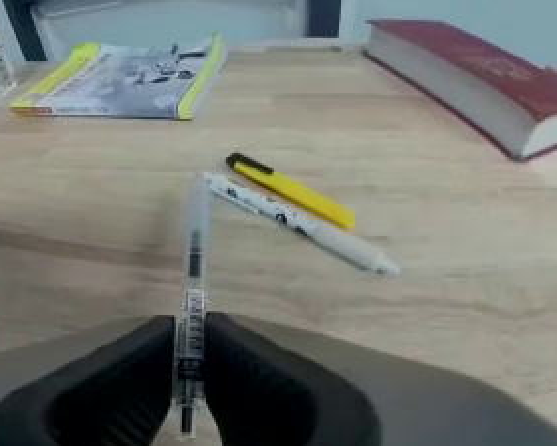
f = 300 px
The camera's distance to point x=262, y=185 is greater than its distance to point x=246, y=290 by 5.6 cm.
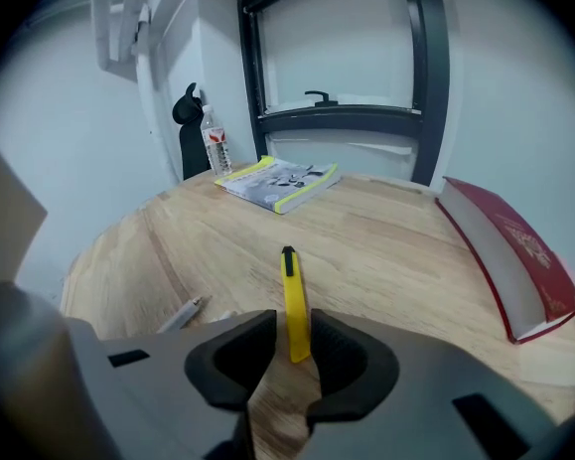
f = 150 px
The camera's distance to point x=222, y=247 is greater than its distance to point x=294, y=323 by 7.7 cm.
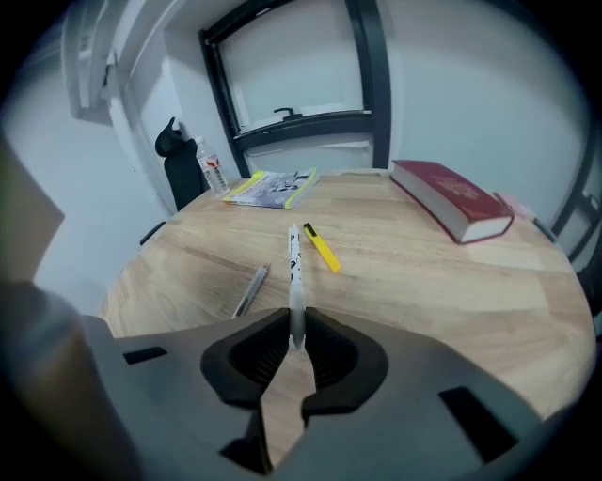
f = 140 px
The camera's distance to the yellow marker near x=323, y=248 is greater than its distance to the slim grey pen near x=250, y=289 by 3.0 cm.
